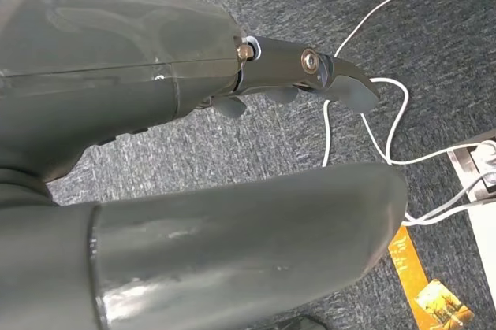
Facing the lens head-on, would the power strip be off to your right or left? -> Left.
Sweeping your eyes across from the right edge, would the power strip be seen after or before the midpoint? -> Before.
